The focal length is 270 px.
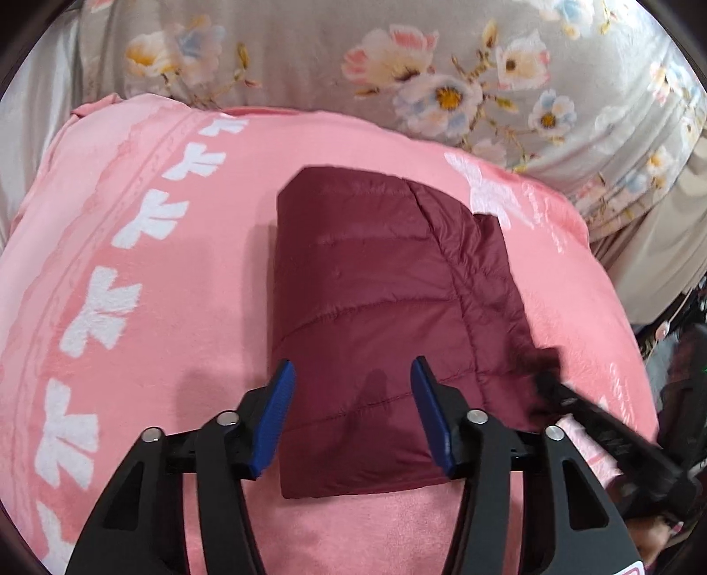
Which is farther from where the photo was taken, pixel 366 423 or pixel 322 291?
pixel 322 291

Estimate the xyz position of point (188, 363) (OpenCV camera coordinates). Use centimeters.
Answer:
(-14.9, 6.0, 20.7)

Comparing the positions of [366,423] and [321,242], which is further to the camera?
[321,242]

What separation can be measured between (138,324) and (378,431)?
24.2 cm

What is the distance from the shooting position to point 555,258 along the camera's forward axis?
0.502 metres

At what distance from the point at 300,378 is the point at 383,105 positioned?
0.624 metres

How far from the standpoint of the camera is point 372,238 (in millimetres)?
205

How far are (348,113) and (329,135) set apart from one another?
131 mm

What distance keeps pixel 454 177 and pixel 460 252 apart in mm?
418

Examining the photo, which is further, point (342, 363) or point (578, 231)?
point (578, 231)

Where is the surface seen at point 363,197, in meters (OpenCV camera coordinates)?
(0.007, -0.086, 0.227)

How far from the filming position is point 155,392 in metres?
0.181

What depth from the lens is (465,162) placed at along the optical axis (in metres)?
0.620

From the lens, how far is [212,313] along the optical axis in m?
0.243

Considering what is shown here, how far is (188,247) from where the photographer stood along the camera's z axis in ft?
0.919

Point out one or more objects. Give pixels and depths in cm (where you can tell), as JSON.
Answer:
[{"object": "grey floral sheet", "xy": [309, 58]}, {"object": "pink blanket", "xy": [133, 310], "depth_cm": 21.3}, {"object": "maroon quilted jacket", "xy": [376, 301], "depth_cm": 17.6}]

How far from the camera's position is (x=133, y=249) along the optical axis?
251mm

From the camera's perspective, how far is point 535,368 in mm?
173
